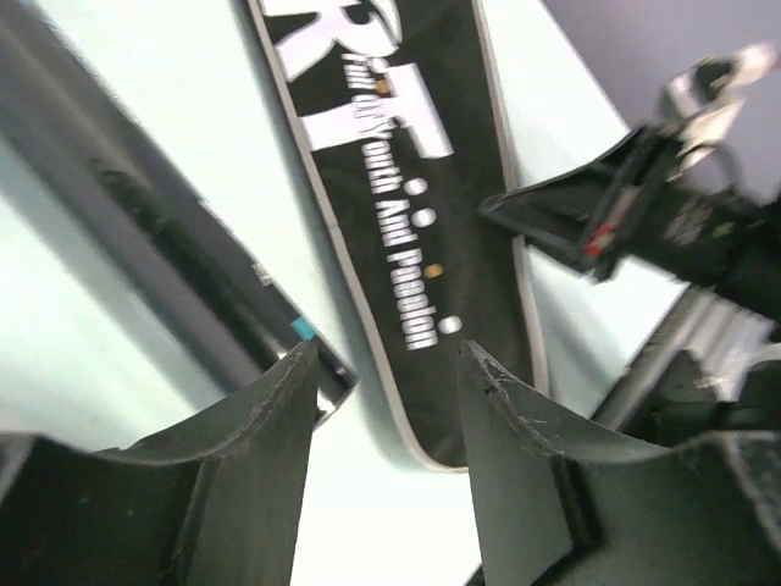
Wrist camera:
### Could you tell me how far to the left or right the black cover located at 399,133 is from the fingers? Reply in plain English.
The sideways correction needed to align the end effector with the black cover located at 399,133 is 0.7 cm to the right.

### How far must I push the gripper forward so the fingertips line up with the black cover located at 399,133? Reply in plain English.
Looking down the gripper's axis, the fingertips are behind the black cover located at 399,133 by 24.0 cm.

